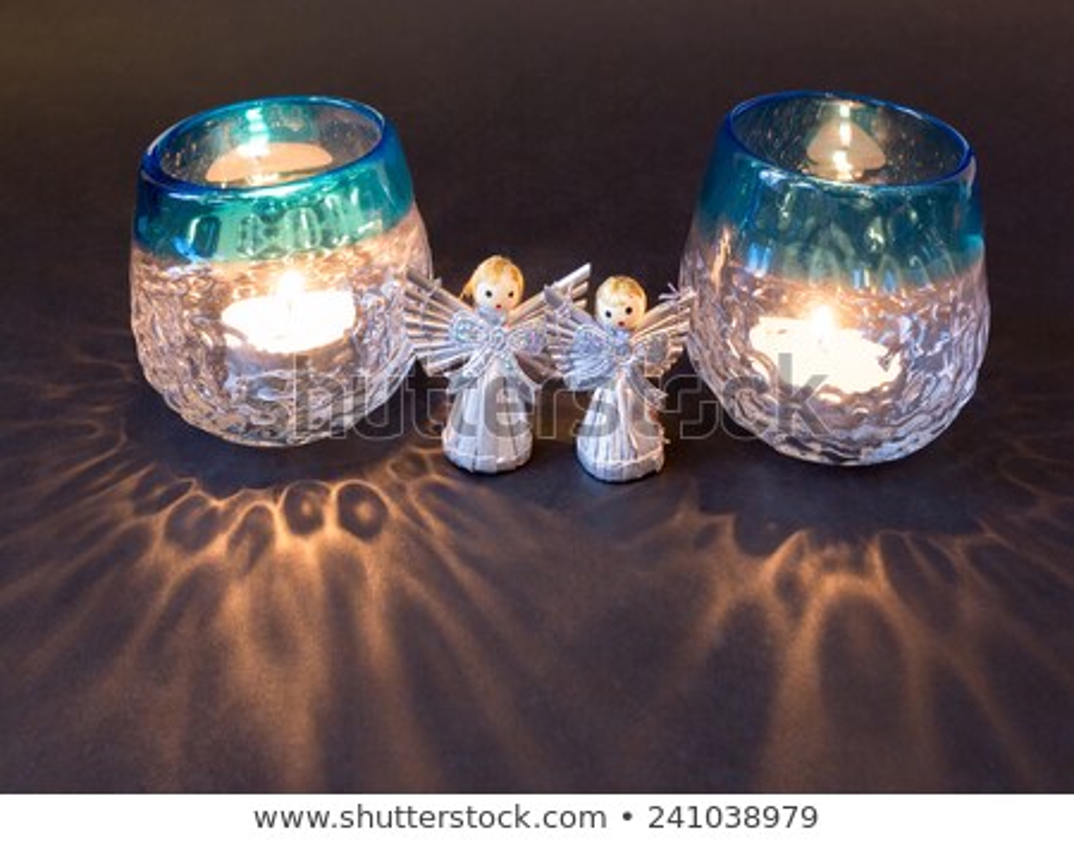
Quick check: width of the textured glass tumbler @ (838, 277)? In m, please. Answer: 0.076m
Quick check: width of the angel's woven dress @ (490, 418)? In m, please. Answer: 0.021m
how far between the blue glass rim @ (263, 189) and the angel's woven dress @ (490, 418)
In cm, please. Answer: 8.5cm
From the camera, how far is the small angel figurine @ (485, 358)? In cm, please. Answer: 49.5cm
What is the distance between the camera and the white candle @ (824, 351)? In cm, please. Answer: 49.5cm
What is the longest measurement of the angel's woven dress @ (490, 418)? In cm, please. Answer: 4.0cm
